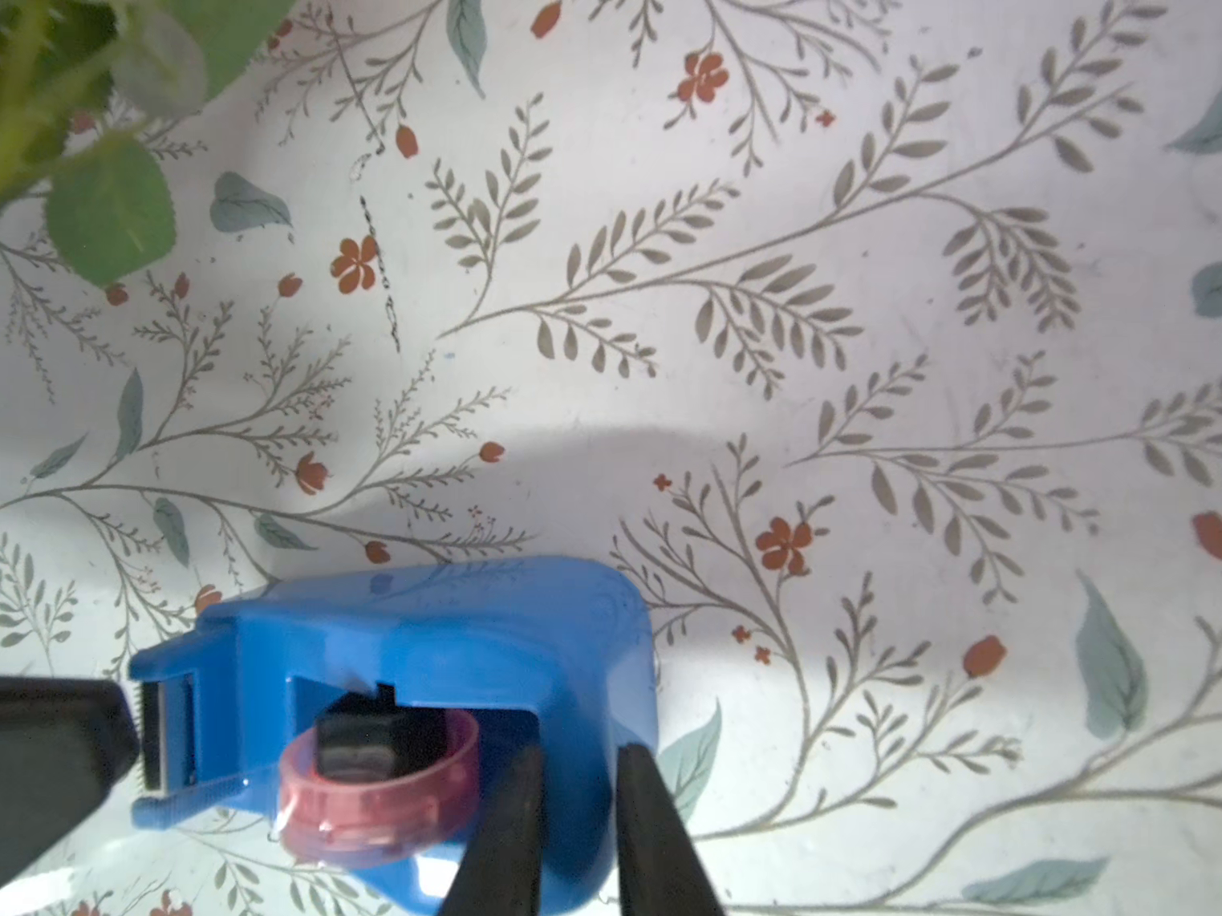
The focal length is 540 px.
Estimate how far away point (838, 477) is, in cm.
13.0
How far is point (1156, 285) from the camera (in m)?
0.12
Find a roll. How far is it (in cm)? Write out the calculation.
Position in the image: (385, 800)
Edges: (279, 806), (478, 779)
Size in the image = √((478 − 279)² + (806 − 779)²) = 201 px
Real size ≈ 3.6 cm
Depth = focal length × real size / size in the image = 540 × 3.6 / 201 = 9.7 cm
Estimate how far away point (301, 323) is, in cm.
16.6
